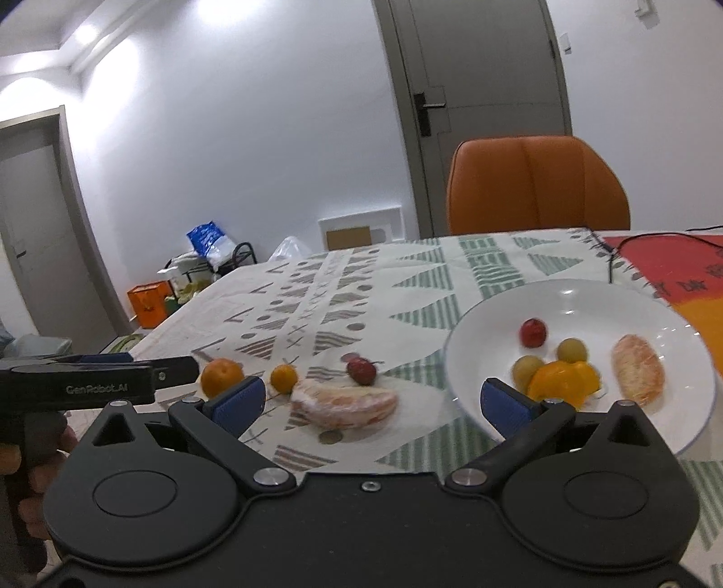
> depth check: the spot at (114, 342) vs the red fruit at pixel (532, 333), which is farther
spot at (114, 342)
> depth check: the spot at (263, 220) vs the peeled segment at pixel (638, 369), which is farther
spot at (263, 220)
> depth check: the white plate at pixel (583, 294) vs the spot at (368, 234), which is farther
spot at (368, 234)
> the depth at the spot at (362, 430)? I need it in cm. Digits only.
22.4
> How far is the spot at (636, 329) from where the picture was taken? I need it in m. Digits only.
0.215
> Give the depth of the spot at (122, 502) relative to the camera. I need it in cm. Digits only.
3.9
